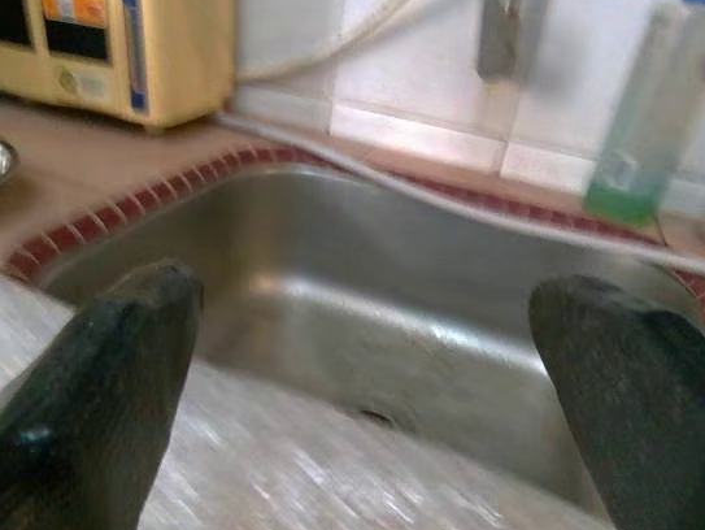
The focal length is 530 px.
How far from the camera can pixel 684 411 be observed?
64 millimetres

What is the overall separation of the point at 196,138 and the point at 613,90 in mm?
395

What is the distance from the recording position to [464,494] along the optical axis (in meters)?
0.156

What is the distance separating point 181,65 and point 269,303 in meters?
0.246

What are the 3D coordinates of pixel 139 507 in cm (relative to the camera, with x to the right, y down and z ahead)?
(-3.0, 3.5, 7.4)

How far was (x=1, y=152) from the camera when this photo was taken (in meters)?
0.336

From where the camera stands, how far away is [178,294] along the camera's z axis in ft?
0.293

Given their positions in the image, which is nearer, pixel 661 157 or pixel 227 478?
pixel 227 478

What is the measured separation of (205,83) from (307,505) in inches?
18.02

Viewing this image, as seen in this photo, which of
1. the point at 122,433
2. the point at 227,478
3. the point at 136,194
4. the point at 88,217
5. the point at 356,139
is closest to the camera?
the point at 122,433

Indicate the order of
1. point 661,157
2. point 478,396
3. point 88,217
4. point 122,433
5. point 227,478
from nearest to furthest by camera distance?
point 122,433 < point 227,478 < point 88,217 < point 661,157 < point 478,396

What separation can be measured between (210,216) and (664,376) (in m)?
0.439

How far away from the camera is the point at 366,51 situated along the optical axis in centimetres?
53.7

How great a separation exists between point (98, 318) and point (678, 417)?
7.5 centimetres

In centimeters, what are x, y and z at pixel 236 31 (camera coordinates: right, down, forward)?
(-12.9, -26.1, 57.3)

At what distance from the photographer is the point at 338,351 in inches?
20.34

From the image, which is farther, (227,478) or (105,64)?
(105,64)

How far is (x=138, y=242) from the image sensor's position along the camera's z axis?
38.3 centimetres

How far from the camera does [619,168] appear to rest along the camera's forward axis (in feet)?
1.470

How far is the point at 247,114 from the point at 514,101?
0.298 m

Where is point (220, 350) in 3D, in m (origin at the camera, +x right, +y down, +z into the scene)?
(-0.125, 0.080, 0.491)

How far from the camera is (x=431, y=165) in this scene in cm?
54.3

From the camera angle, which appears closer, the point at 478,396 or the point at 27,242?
the point at 27,242
